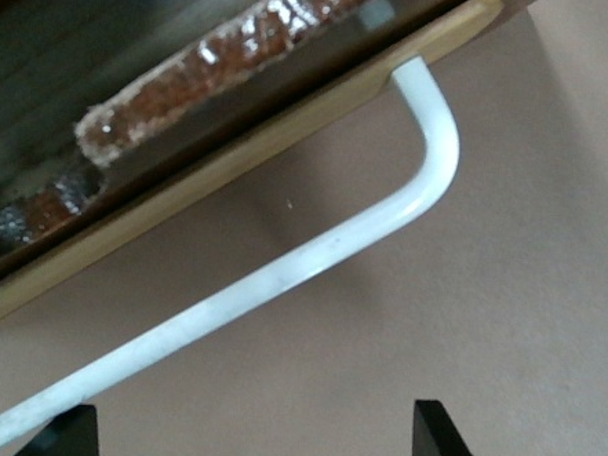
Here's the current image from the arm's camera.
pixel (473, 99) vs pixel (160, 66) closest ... pixel (160, 66)
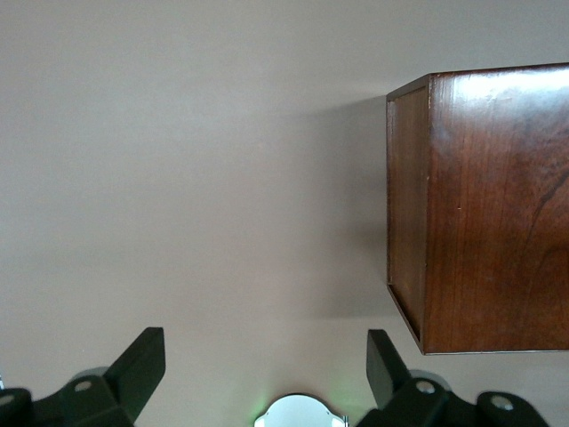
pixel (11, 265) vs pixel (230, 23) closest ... pixel (230, 23)
